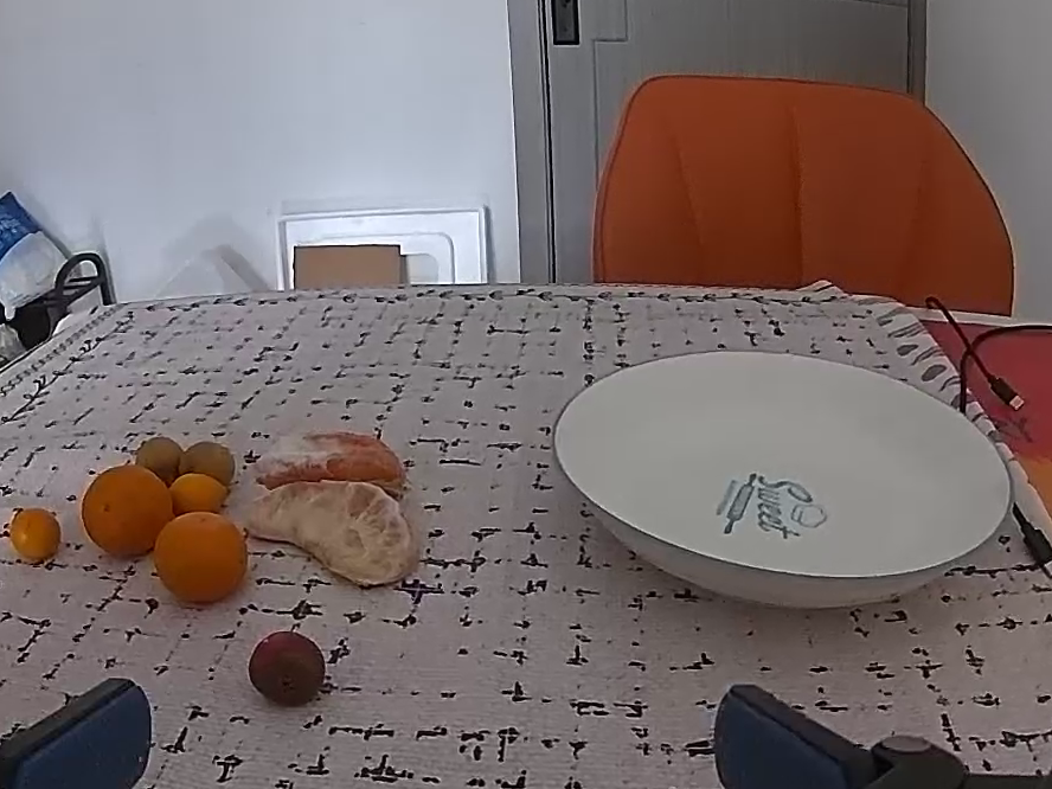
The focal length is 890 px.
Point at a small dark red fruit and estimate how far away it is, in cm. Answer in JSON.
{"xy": [287, 666], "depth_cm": 29.4}
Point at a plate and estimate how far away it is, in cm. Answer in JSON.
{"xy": [768, 479], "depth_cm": 40.1}
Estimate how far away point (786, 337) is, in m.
0.562
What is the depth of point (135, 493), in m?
0.381
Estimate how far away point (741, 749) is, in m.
0.118
